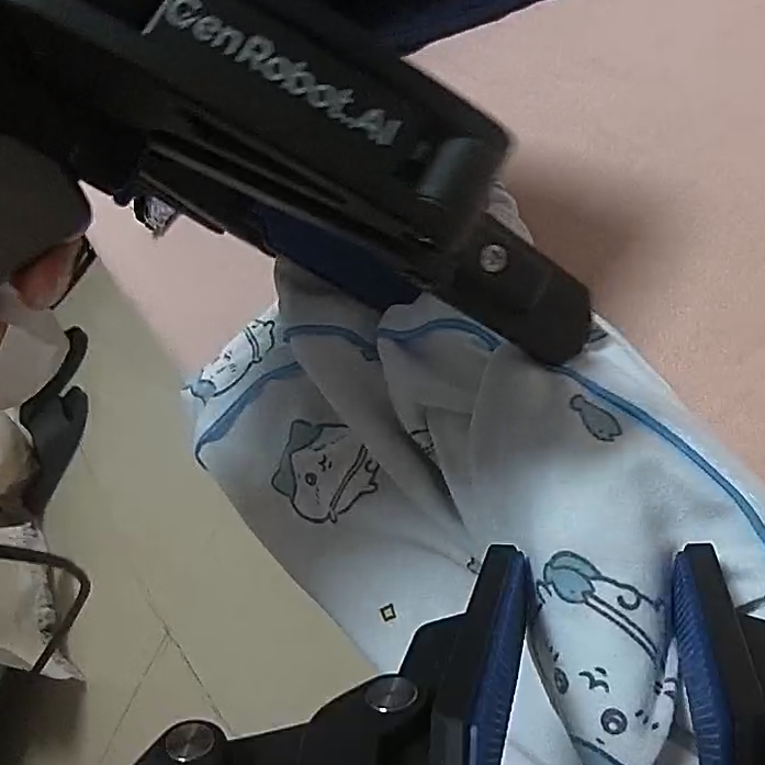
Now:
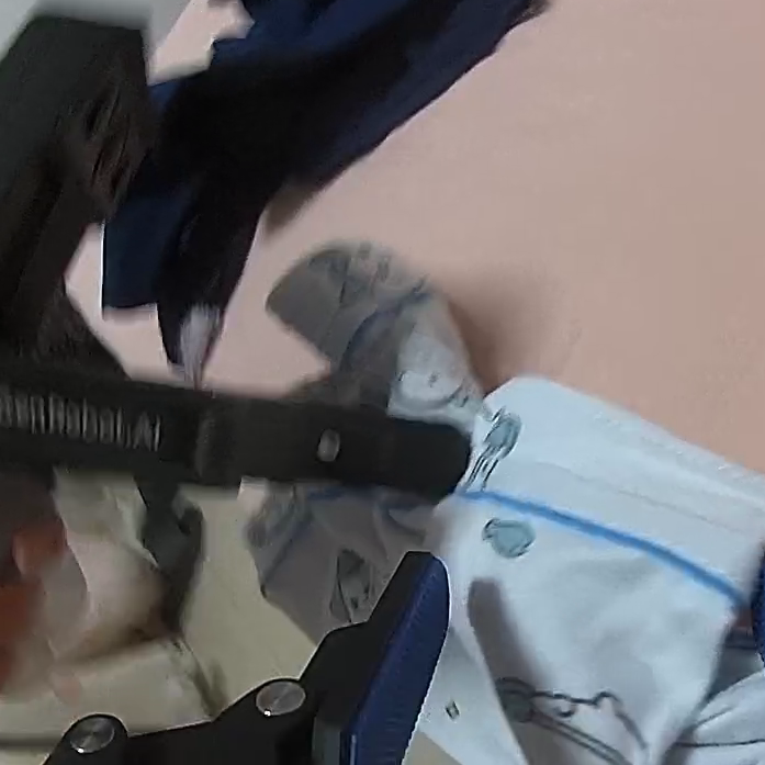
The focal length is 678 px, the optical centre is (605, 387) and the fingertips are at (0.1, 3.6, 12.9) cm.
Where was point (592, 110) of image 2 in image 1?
[653, 68]
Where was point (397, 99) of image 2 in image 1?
[451, 11]
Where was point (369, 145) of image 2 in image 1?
[413, 44]
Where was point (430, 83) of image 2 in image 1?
[488, 7]
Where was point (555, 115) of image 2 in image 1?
[615, 64]
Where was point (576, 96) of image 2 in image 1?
[639, 52]
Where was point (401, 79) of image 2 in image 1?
out of view
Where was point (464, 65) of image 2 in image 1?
out of view
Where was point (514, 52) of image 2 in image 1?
[582, 1]
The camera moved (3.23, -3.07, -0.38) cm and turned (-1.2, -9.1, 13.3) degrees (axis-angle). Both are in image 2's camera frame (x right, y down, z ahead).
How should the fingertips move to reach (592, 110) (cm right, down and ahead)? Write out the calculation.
Match in image 1: (653, 68)
Lens distortion: large, but it mostly cancels out here
Corrected for the turn = (653, 68) rotated by (1.2, 9.1, -13.3) degrees = (684, 30)
Disparity in x = 684 - 592 = 92 px
Pixels from centre = 684 - 605 = 79 px
Depth = (focal length * move right - pixels from centre * move ahead) / disparity = (678 * 3.23 - 79 * (-0.38)) / 92 = (2189.94 - (-30.02)) / 92 = 2219.96 / 92 = 24.1 cm
Right of the camera ~ -0.5 cm
Down from the camera ~ -10.5 cm
From the fingertips = (right, down, depth) - fingertips = (-0.5, -10.5, 24.1) - (0.1, 3.6, 12.9) = (-0.6, -14.1, 11.2) cm
Between the fingers? no
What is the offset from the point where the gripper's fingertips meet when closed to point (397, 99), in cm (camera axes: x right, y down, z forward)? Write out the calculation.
Match in image 1: (451, 11)
Lens distortion: too large to triangulate
Depth ~ 29.5 cm
Right of the camera ~ -10.0 cm
Down from the camera ~ -13.9 cm
From the fingertips = (right, down, depth) - fingertips = (-10.0, -13.9, 29.5) - (0.1, 3.6, 12.9) = (-10.1, -17.5, 16.6) cm
Between the fingers? no
